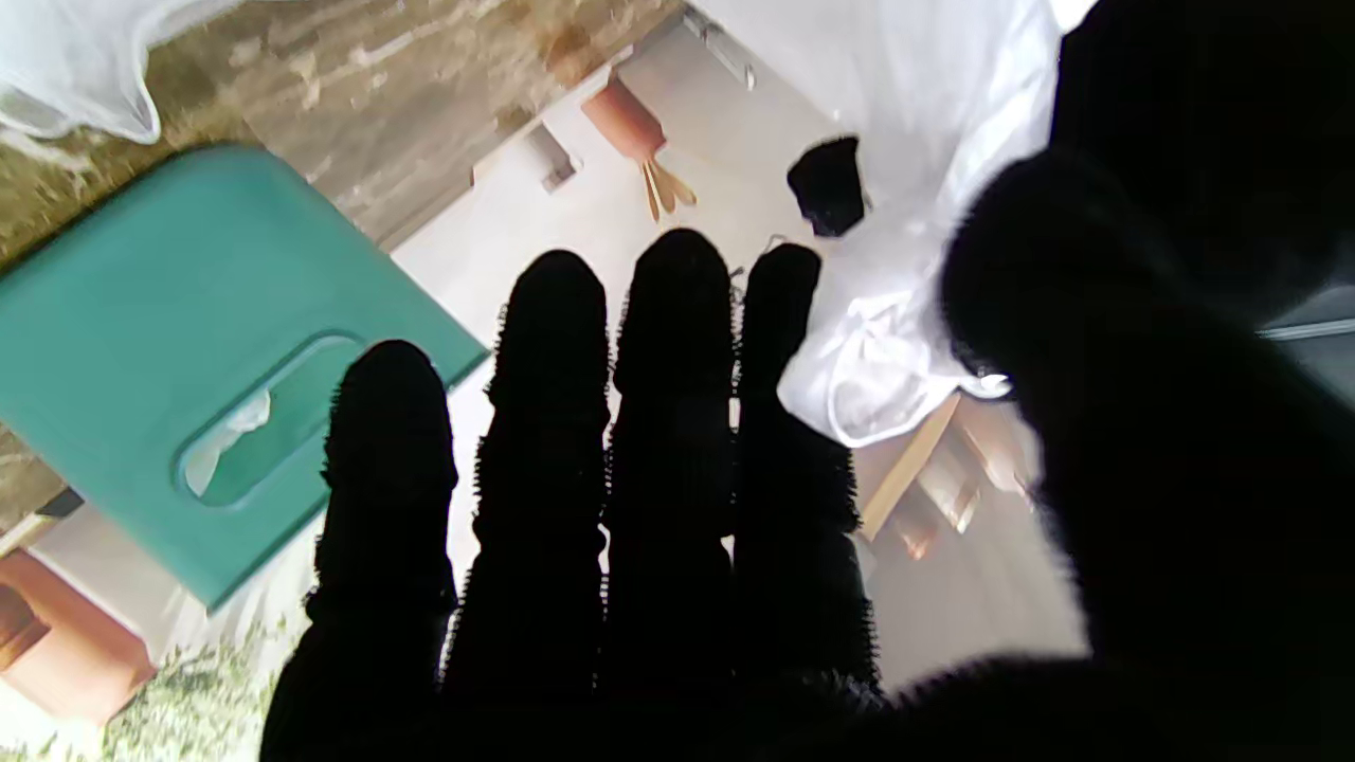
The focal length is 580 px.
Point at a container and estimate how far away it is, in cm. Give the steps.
Position in the image: (159, 319)
Edges: (80, 493), (340, 213)
Size in pixels = sqrt((340 - 80)**2 + (493 - 213)**2) = 382 px
Actual size ~ 14.9 cm
Distance = focal length * actual size / size in pixels = 580 * 14.9 / 382 = 22.6 cm
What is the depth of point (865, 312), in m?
0.09
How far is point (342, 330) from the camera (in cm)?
23.7
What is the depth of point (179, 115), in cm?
21.8
